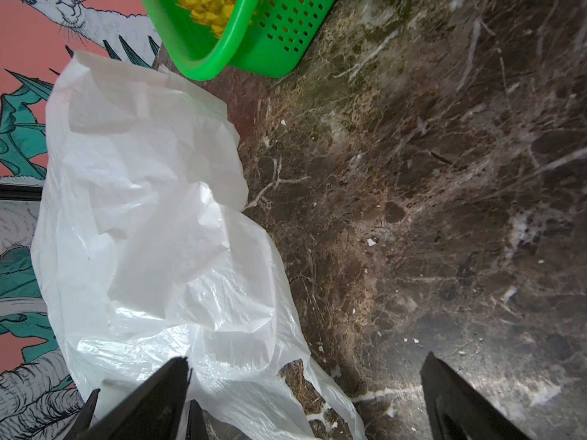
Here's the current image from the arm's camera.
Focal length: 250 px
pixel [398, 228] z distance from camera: 19 cm
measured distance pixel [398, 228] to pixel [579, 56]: 13 cm
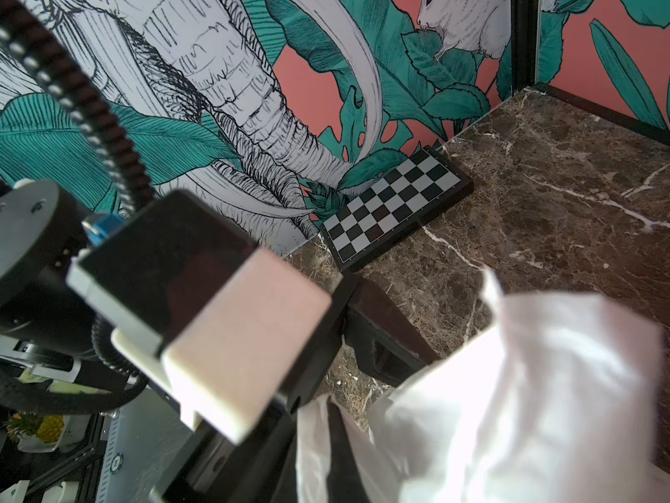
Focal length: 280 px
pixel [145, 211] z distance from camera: 6 cm
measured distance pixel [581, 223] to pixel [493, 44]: 37 cm
